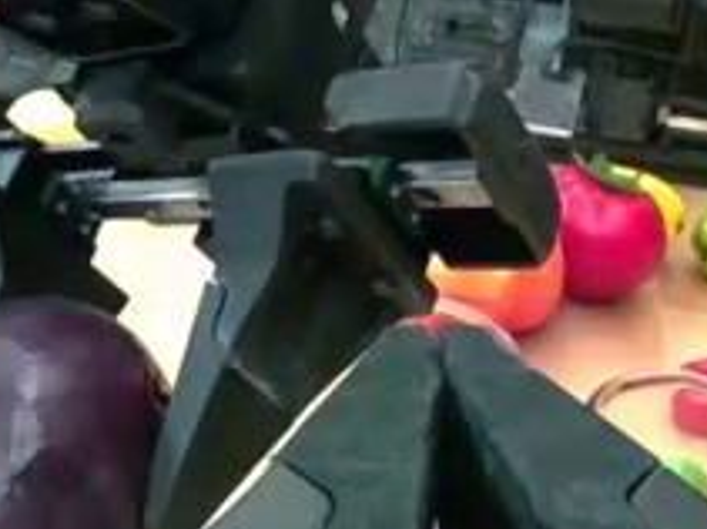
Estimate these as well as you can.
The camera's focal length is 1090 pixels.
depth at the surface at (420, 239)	23.9 cm.
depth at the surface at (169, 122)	25.9 cm.
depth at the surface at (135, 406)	21.0 cm.
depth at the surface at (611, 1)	68.5 cm.
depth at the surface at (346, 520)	6.6 cm.
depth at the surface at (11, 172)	26.5 cm.
